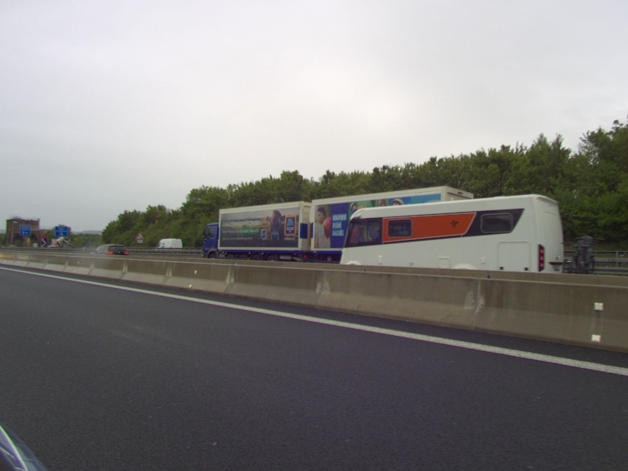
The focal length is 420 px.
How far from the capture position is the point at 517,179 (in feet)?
144

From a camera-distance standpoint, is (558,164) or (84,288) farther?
(558,164)

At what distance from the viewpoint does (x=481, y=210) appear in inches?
443

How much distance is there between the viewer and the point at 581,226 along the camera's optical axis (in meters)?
9.54

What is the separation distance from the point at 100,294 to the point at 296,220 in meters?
11.5

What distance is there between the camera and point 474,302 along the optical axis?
6526mm

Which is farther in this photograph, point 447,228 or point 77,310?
point 447,228

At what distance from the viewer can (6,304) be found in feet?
36.1

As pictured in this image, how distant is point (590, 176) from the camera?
121 feet

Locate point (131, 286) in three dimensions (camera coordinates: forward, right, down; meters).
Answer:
(14.58, -6.11, 1.69)

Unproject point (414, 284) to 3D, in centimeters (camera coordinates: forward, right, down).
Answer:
(750, 182, 86)

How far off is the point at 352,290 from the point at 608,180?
39.8 meters

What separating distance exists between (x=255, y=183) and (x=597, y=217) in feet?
236

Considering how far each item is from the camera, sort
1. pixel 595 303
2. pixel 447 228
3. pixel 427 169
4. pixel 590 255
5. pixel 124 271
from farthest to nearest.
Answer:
pixel 427 169 > pixel 124 271 > pixel 447 228 > pixel 590 255 > pixel 595 303

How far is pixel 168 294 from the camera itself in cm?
1216

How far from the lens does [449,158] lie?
56.4 meters

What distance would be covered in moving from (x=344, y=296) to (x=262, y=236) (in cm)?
1628

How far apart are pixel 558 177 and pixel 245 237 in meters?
36.1

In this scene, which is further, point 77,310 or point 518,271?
point 518,271

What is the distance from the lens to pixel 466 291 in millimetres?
6784

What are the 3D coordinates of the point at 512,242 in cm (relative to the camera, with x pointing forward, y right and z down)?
(1065, 520, 18)

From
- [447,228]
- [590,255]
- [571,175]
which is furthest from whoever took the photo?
[571,175]

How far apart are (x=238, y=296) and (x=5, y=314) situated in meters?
4.91
